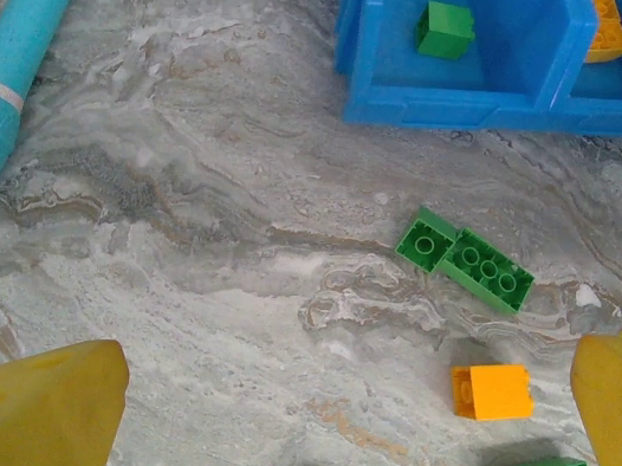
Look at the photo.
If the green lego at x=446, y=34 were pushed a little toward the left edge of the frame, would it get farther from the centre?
No.
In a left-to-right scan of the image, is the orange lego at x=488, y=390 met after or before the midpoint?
After.
